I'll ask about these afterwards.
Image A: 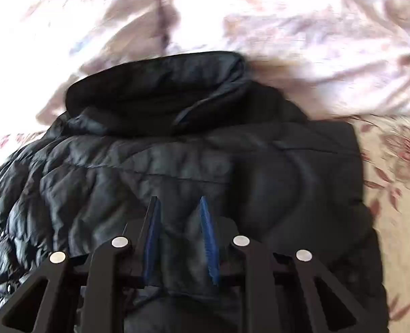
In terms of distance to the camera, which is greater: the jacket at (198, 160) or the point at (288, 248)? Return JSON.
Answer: {"value": "jacket at (198, 160)"}
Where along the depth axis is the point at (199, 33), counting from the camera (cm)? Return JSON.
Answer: {"value_cm": 25.2}
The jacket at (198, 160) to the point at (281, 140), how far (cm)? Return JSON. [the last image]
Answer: {"value_cm": 8.6}
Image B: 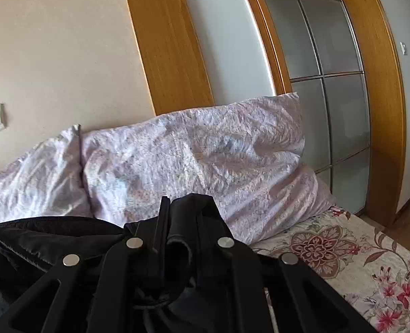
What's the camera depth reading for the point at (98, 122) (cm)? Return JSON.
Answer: {"value_cm": 50.7}
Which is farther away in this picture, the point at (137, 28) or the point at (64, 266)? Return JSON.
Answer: {"value": "point at (137, 28)"}
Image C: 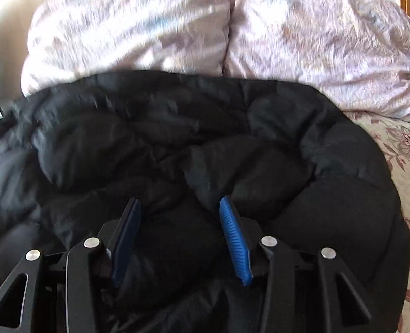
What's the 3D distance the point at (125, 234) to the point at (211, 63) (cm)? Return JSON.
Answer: {"value_cm": 36.4}
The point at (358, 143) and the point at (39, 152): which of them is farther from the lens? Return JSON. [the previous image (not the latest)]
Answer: {"value": "point at (358, 143)"}
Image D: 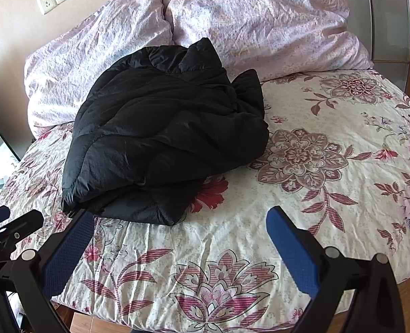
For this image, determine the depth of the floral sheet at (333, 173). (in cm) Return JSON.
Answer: {"value_cm": 25.1}
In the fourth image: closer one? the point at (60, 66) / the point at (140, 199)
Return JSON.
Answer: {"value": "point at (140, 199)"}
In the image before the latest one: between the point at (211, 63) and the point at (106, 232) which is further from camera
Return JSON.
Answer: {"value": "point at (211, 63)"}
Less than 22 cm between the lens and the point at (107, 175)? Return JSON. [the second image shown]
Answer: {"value": false}
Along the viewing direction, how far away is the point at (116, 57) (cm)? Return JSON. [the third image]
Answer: {"value_cm": 36.5}
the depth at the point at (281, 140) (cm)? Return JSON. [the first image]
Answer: {"value_cm": 19.4}
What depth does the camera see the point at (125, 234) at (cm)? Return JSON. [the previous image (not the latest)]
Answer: {"value_cm": 8.6}
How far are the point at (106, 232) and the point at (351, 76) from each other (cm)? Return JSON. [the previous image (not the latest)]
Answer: {"value_cm": 46.5}
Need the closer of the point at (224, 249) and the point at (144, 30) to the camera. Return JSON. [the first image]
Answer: {"value": "point at (224, 249)"}
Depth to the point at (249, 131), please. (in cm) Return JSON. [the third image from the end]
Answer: {"value_cm": 46.2}
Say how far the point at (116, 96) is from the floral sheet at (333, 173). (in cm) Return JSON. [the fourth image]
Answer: {"value_cm": 34.5}
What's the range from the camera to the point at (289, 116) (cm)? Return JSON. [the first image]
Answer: {"value_cm": 24.3}
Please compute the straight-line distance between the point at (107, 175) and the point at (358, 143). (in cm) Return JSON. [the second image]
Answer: {"value_cm": 141.2}
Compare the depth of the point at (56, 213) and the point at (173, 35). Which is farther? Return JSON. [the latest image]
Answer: {"value": "point at (173, 35)"}
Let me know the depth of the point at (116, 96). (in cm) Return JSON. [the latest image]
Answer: {"value_cm": 29.4}
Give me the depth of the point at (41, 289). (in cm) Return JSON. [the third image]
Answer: {"value_cm": 4.6}
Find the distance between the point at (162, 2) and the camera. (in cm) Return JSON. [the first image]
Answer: {"value_cm": 25.5}
